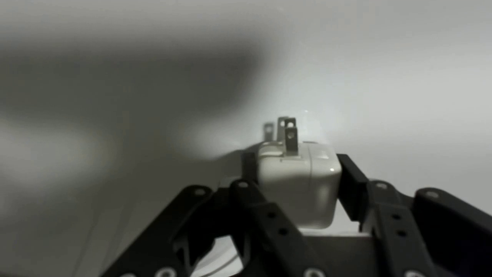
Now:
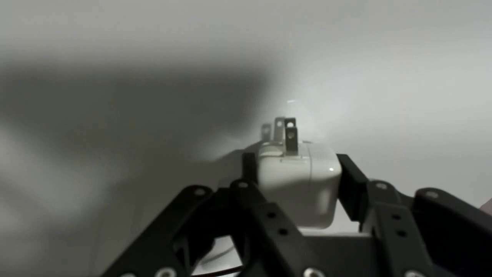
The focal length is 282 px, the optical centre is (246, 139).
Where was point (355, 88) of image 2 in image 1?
[400, 176]
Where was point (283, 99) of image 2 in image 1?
hidden
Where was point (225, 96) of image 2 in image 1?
hidden
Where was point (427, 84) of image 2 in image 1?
[456, 183]
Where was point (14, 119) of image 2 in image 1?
[125, 152]
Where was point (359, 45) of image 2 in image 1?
[413, 147]
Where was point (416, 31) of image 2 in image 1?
[459, 144]
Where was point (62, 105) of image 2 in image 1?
[168, 148]
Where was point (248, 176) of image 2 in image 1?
on the gripper
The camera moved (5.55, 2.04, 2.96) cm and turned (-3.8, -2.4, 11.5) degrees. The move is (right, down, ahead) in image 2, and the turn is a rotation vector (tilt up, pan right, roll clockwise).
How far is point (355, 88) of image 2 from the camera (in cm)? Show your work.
Same point in image 1: (400, 176)
Lens distortion: small
With the camera's turn undone = (400, 176) rotated by (3.8, 2.4, -11.5) degrees = (418, 125)
Shift in x = 418 − 355 = 63 px
Pixels from centre = 418 − 246 = 172 px
Depth = (focal length × move right − pixels from centre × move ahead) ÷ shift = (282 × 5.55 − 172 × 2.96) ÷ 63 = (1565.1 − 509.12) ÷ 63 = 1055.98 ÷ 63 = 16.8 cm
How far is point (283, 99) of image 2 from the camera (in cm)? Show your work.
Same point in image 1: hidden, so can't triangulate
Estimated depth ≈ 16.5 cm
